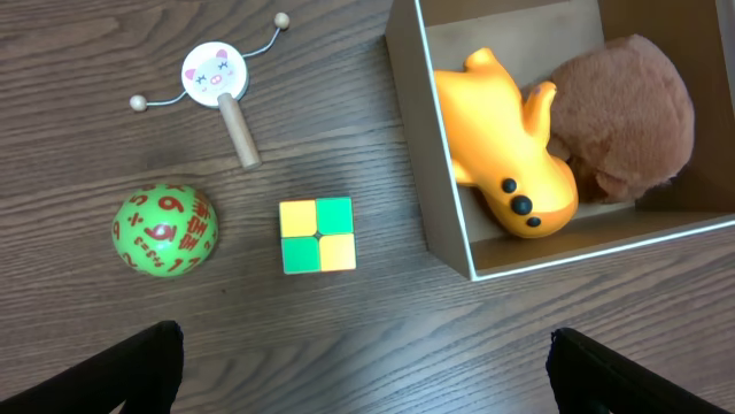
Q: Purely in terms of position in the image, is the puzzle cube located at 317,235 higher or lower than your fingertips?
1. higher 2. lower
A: 1.
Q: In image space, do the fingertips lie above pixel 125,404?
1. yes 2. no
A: 1.
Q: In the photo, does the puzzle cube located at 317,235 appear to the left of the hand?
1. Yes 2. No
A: 1.
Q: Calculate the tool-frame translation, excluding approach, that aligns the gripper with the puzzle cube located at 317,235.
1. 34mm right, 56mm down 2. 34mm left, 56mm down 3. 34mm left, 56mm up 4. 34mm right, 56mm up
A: 2.
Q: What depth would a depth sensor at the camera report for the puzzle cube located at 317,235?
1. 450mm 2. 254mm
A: 2.
